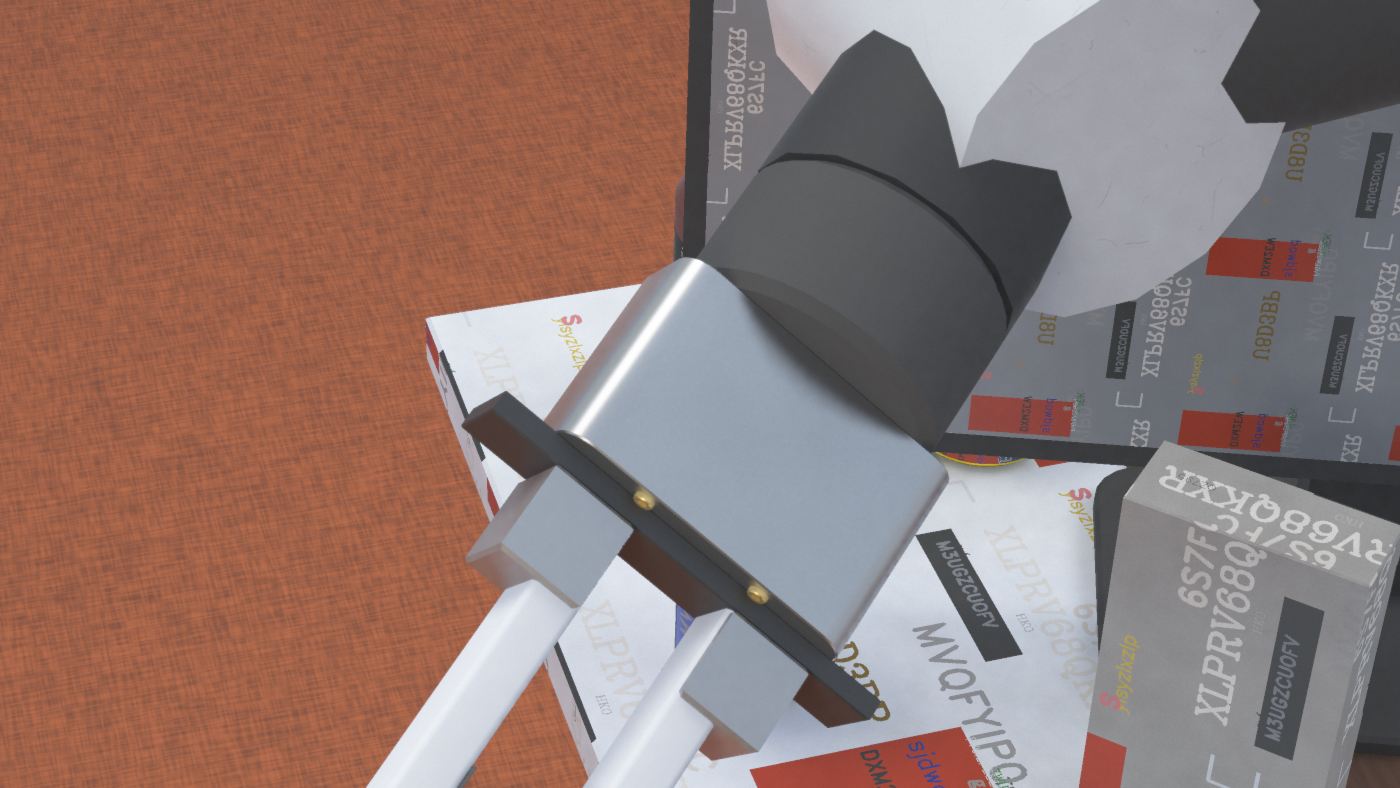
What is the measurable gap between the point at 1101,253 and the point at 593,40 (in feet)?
8.928

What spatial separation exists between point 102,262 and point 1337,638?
216.2 centimetres

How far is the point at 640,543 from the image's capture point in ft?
2.136

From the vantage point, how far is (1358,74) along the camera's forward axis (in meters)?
0.692

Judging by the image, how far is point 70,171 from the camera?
3147mm

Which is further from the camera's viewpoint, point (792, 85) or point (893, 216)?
point (792, 85)

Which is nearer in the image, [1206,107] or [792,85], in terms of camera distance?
[1206,107]

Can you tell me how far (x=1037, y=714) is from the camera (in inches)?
47.70

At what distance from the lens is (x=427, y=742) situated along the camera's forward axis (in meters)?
0.617

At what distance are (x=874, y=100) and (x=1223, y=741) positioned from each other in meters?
0.487

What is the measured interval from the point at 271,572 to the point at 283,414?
9.12 inches

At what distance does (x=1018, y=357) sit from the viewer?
118.5 cm

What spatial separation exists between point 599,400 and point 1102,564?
0.662 meters

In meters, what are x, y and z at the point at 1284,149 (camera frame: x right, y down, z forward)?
(0.224, -0.094, 1.113)

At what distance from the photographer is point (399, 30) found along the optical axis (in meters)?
3.398

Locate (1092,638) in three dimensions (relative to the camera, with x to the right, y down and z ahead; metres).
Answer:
(0.169, 0.105, 1.249)

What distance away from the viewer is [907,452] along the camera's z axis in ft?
2.200

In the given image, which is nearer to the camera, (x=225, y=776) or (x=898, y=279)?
(x=898, y=279)

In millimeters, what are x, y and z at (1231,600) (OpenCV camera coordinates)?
(193, 75, 1056)

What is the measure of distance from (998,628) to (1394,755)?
0.572 ft

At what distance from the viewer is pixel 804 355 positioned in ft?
2.179

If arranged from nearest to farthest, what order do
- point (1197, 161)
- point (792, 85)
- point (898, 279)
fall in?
point (898, 279) → point (1197, 161) → point (792, 85)

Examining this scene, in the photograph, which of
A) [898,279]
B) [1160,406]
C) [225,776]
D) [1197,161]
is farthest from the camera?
[225,776]
